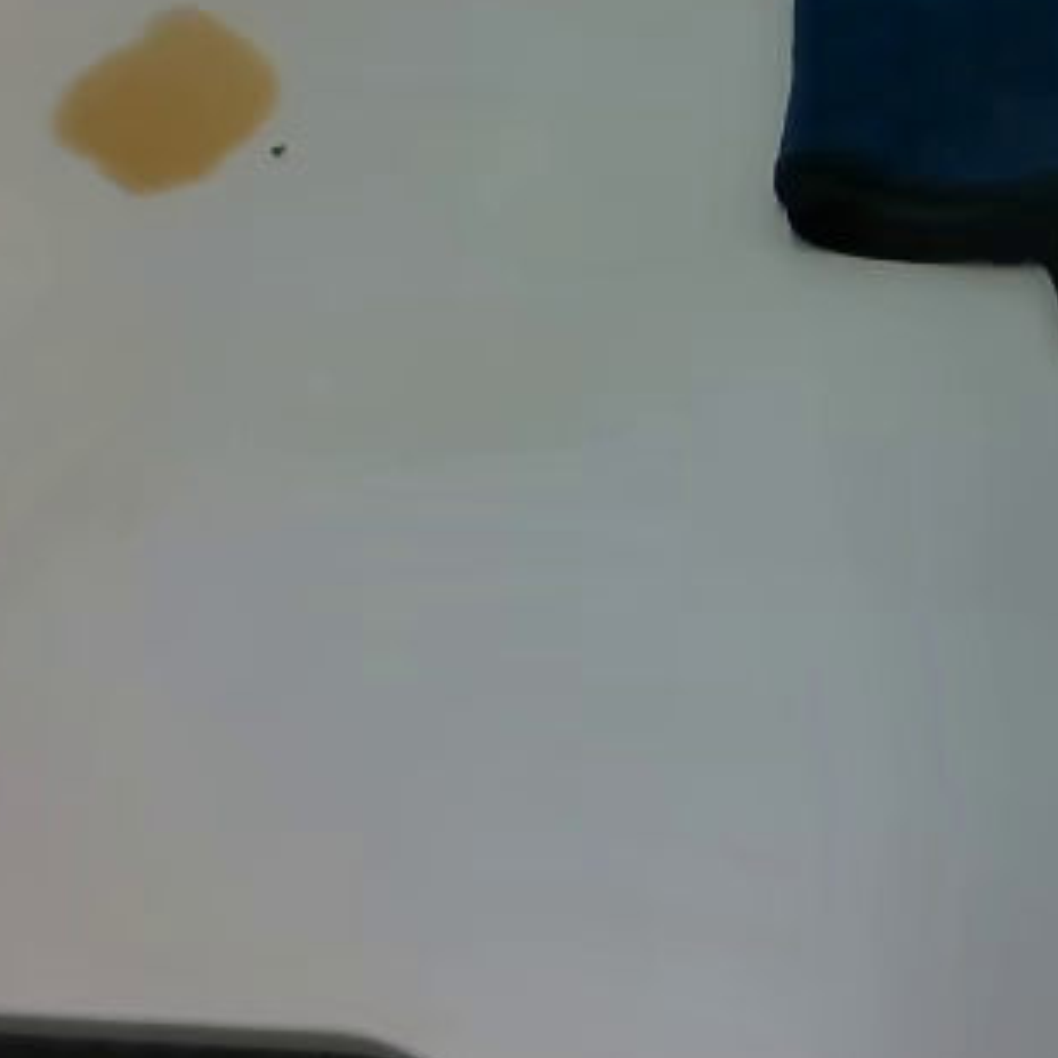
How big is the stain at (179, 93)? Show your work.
True size ≈ 5.7 cm
Endpoints: (98, 166), (241, 39)
Size in pixels = √((241 − 98)² + (166 − 39)²) = 191 px
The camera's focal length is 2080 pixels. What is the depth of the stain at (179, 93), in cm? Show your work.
Depth = focal length × true size / size in pixels = 2080 × 5.7 / 191 = 62.1 cm
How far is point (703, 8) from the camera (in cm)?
61.7
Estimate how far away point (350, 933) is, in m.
0.47
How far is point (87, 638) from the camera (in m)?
0.51
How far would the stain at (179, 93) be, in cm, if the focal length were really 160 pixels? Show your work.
Depth = focal length × true size / size in pixels = 160 × 5.7 / 191 = 4.8 cm
